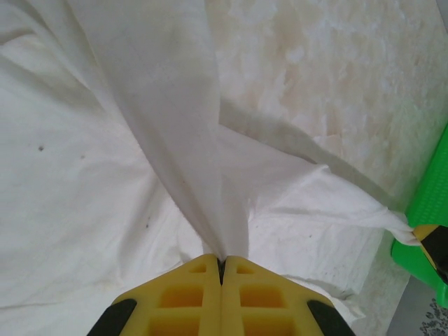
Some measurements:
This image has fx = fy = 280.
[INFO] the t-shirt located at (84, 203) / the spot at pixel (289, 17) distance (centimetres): 23.2
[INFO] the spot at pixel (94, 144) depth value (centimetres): 18.0
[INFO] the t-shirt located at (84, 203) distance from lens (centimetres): 18.5
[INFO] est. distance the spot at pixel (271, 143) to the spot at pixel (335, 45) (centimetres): 13.2
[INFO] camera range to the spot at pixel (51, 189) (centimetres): 17.3
